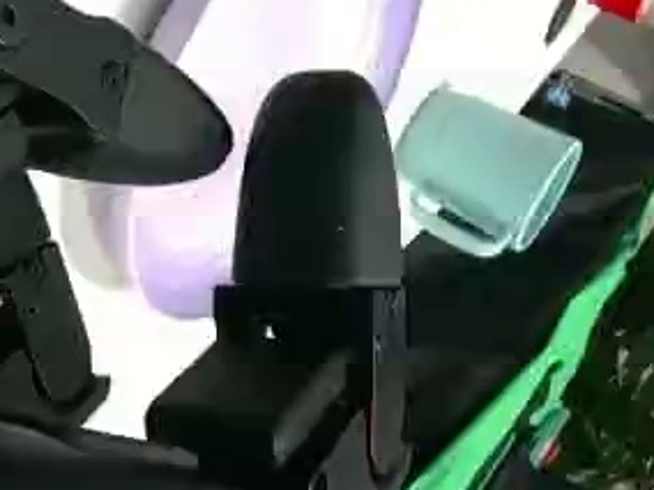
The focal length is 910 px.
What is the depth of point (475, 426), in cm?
98.0
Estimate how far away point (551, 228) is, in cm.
112.6
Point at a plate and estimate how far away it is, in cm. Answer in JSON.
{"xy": [295, 12], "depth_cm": 36.2}
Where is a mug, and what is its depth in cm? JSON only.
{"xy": [484, 175], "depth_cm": 54.4}
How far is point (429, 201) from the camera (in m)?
0.58
